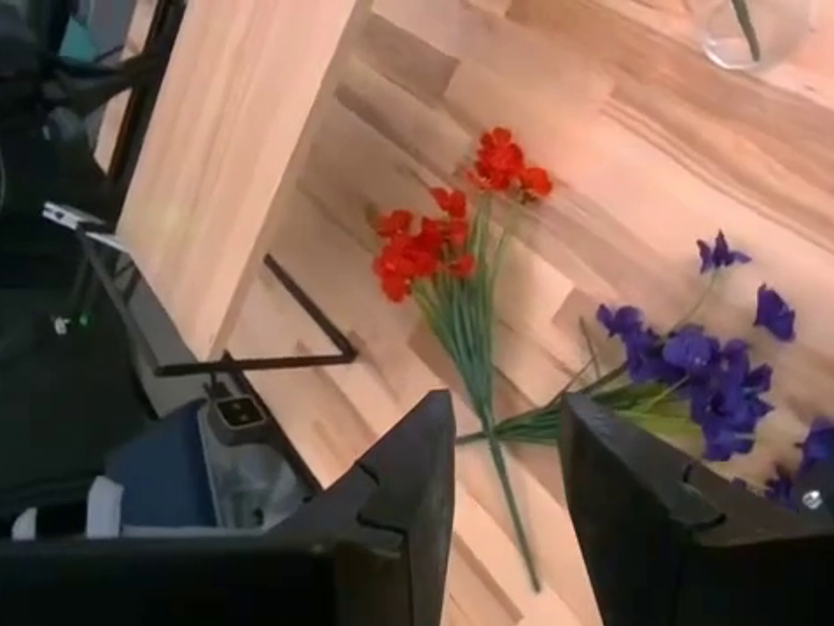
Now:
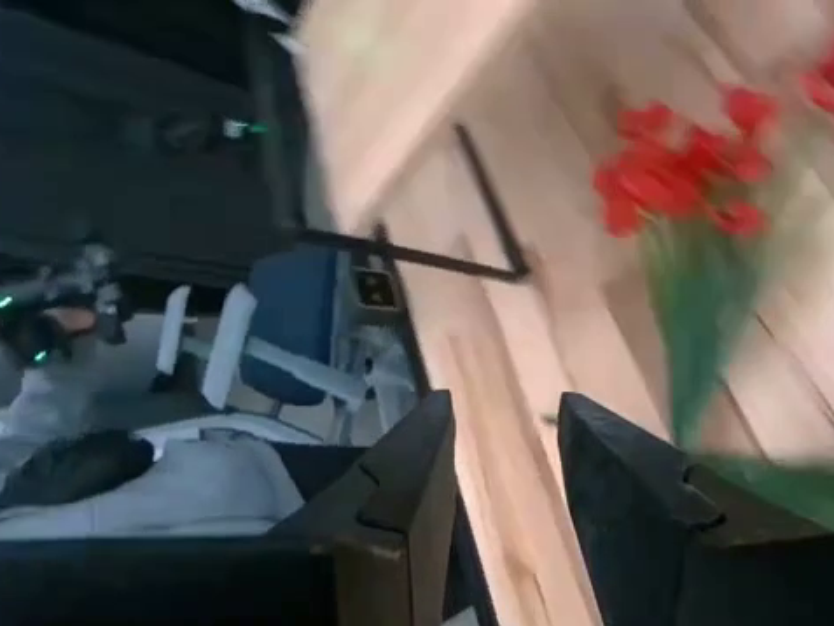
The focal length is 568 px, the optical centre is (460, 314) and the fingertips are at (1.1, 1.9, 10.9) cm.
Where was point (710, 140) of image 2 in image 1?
[434, 224]
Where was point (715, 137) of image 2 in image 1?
[436, 221]
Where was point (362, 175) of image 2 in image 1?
[205, 314]
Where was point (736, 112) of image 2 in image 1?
[443, 204]
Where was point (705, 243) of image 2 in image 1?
[451, 287]
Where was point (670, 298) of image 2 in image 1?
[444, 328]
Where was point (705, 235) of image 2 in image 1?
[449, 282]
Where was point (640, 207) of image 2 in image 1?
[407, 278]
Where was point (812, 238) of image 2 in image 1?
[507, 263]
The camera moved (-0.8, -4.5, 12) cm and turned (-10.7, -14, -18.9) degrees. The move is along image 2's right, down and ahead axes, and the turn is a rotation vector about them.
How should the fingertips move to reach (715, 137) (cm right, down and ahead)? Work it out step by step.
Match in image 1: (436, 221)
Lens distortion: small
Corrected for the turn = (436, 221) rotated by (10.7, 14, 18.9) degrees = (629, 125)
Disparity in x = 629 - 715 = -86 px
Pixels from centre = 629 - 460 = 169 px
Depth = (focal length * move right - pixels from centre * move ahead) / disparity = (568 * (-0.8) - 169 * 12) / (-86) = (-454.4 - 2028) / (-86) = -2482.4 / (-86) = 28.9 cm
Right of the camera: about 13.1 cm
Down from the camera: about -9.1 cm
From the fingertips = (right, down, depth) - fingertips = (13.1, -9.1, 28.9) - (1.1, 1.9, 10.9) = (12.0, -11.0, 18.0) cm
Between the fingers? no
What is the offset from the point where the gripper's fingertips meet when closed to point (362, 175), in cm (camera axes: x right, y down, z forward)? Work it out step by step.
Match in image 1: (205, 314)
Lens distortion: small
Corrected for the turn = (205, 314) rotated by (10.7, 14, 18.9) degrees = (381, 154)
Disparity in y = 154 - 175 = -21 px
Pixels from centre = 154 - 314 = -160 px
Depth = (focal length * move down - pixels from centre * move ahead) / disparity = (568 * (-4.5) - (-160) * 12) / (-21) = (-2556 - (-1920)) / (-21) = -636 / (-21) = 30.3 cm
Right of the camera = (x - centre x) * depth / focal length = (362 - 460) * 30.3 / 568 = -5.2 cm
Down from the camera = (y - centre y) * depth / focal length = (175 - 314) * 30.3 / 568 = -7.4 cm
From the fingertips = (right, down, depth) - fingertips = (-5.2, -7.4, 30.3) - (1.1, 1.9, 10.9) = (-6.3, -9.3, 19.4) cm
Between the fingers? no
